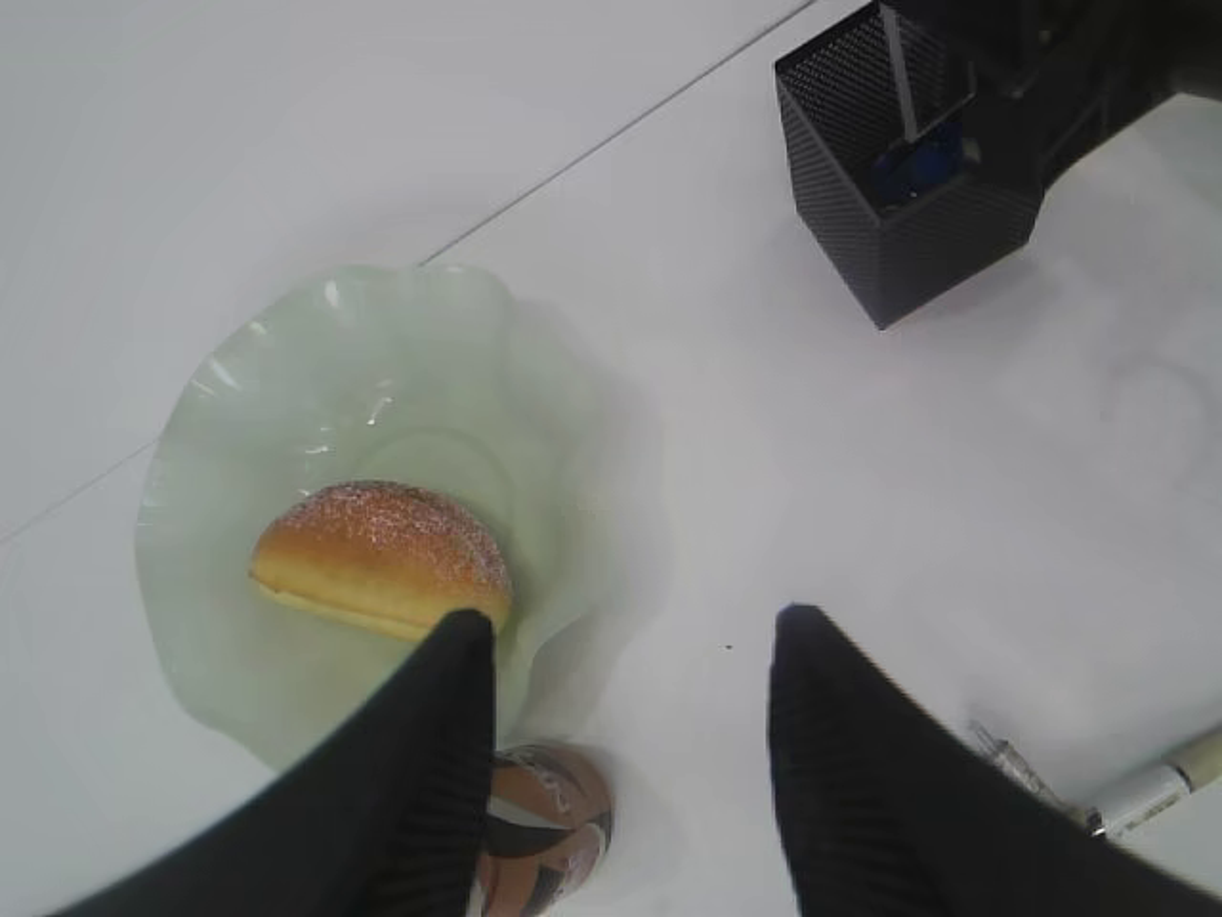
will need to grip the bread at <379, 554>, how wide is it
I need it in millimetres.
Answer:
60
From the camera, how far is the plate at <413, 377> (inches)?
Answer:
17.5
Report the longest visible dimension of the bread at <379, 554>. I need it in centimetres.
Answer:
10.5
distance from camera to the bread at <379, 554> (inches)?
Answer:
14.7
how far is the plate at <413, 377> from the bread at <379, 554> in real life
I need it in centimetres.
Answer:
10.3
